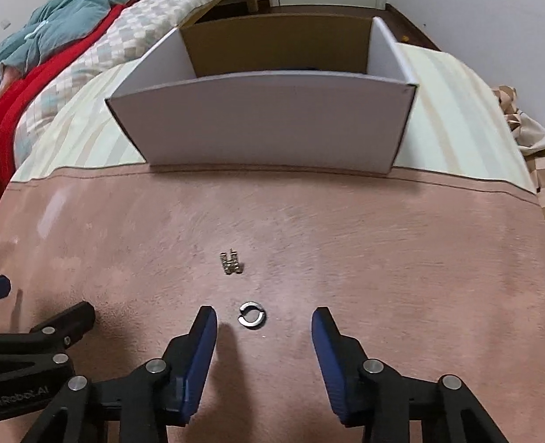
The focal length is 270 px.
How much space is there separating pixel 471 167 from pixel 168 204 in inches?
8.98

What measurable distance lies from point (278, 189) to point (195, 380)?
0.409ft

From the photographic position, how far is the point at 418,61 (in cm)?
25.1

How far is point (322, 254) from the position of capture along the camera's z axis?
0.147 metres

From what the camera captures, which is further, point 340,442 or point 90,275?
point 90,275

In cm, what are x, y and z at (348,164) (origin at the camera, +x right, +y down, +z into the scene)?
(4.9, -3.7, 17.0)

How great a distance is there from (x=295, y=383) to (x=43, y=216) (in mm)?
254

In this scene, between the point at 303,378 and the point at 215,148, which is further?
the point at 215,148

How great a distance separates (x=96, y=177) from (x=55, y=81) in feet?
1.106

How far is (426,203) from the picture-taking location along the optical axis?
0.157 m

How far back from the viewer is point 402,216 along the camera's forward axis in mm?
154

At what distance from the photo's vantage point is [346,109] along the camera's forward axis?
134 millimetres

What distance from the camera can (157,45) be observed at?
0.176 m

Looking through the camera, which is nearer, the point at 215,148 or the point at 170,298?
the point at 170,298

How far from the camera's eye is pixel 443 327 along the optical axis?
11.7cm

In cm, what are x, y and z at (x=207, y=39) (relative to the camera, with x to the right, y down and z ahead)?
(-5.8, -17.1, 20.8)

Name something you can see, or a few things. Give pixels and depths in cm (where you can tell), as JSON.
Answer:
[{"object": "small metal ring", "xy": [251, 314]}, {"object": "open white box", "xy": [266, 121], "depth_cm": 14.9}, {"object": "pink cloth", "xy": [398, 262], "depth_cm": 13.9}]

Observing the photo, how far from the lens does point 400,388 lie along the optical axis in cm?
6.2
